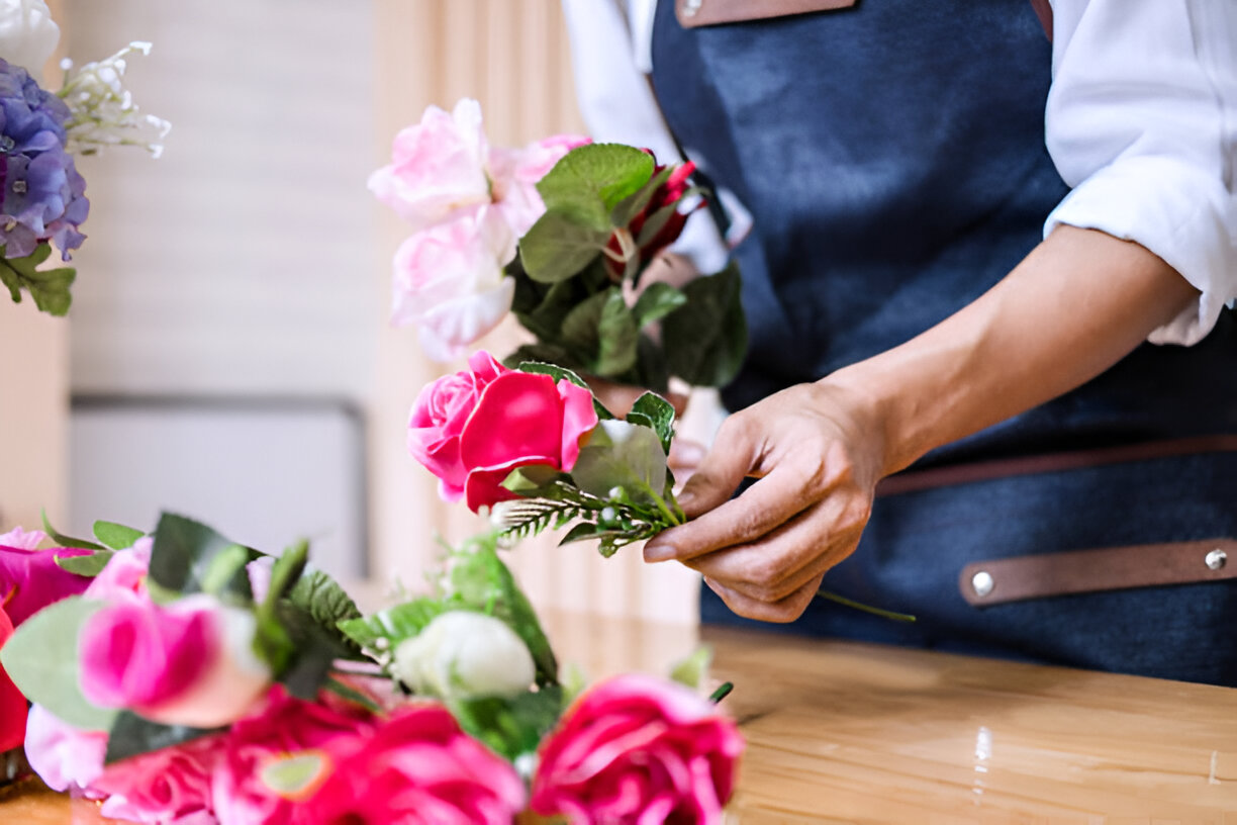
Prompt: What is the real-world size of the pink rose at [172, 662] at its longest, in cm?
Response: Roughly 6.3 cm

